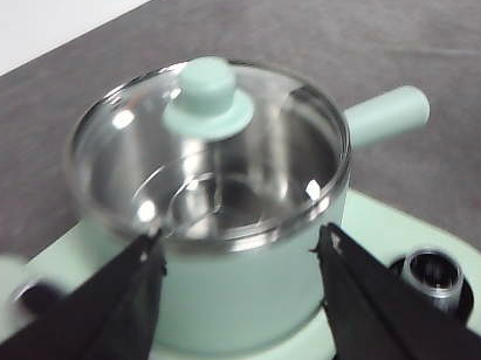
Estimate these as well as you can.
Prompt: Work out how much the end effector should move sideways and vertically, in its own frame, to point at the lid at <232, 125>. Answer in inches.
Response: left 0.2 and down 1.3

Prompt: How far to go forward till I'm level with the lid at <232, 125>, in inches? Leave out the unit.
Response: 5.9

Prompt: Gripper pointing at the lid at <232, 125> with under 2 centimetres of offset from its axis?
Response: No

